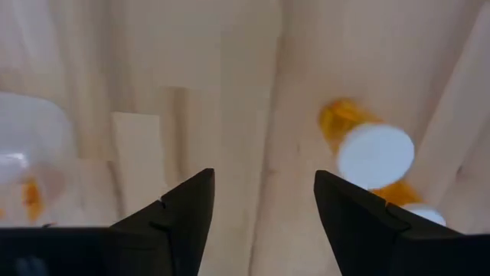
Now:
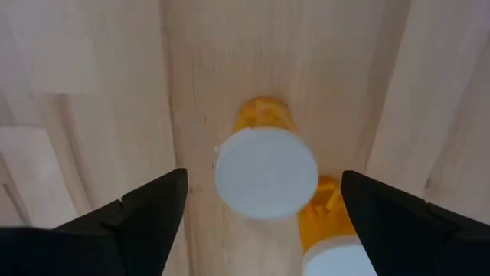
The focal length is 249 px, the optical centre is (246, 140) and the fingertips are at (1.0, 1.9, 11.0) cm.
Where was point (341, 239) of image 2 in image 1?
[414, 205]
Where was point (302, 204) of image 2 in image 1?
[399, 178]
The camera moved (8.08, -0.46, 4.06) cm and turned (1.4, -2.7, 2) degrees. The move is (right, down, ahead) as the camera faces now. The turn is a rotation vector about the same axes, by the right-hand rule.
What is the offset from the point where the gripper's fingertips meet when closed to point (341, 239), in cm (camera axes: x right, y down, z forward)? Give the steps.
Match in image 1: (414, 205)
Lens distortion: small
With the camera's turn undone = (414, 205) rotated by (-1.4, 2.7, -2) degrees = (435, 208)
Shift in x = 435 - 341 = 94 px
Pixels from centre = 435 - 246 = 189 px
Depth = (focal length * move right - pixels from centre * move ahead) / shift = (249 * 8.08 - 189 * 4.06) / 94 = (2011.92 - 767.34) / 94 = 1244.58 / 94 = 13.2 cm
Right of the camera = (x - centre x) * depth / focal length = (341 - 246) * 13.2 / 249 = 5.0 cm
Down from the camera = (y - centre y) * depth / focal length = (239 - 140) * 13.2 / 249 = 5.2 cm
From the fingertips = (right, down, depth) - fingertips = (5.0, 5.2, 13.2) - (1.0, 1.9, 11.0) = (4.0, 3.3, 2.2) cm
Is that point where the fingertips would close? no
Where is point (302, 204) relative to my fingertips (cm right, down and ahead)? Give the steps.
Match in image 1: (399, 178)
Lens distortion: small
With the camera's turn undone = (399, 178) rotated by (-1.4, 2.7, -2) degrees = (418, 180)
Shift in x = 418 - 302 = 116 px
Pixels from centre = 418 - 246 = 172 px
Depth = (focal length * move right - pixels from centre * move ahead) / shift = (249 * 8.08 - 172 * 4.06) / 116 = (2011.92 - 698.32) / 116 = 1313.6 / 116 = 11.3 cm
Right of the camera = (x - centre x) * depth / focal length = (302 - 246) * 11.3 / 249 = 2.5 cm
Down from the camera = (y - centre y) * depth / focal length = (204 - 140) * 11.3 / 249 = 2.9 cm
From the fingertips = (right, down, depth) - fingertips = (2.5, 2.9, 11.3) - (1.0, 1.9, 11.0) = (1.5, 1.0, 0.3) cm
Is that point where the fingertips would close? maybe
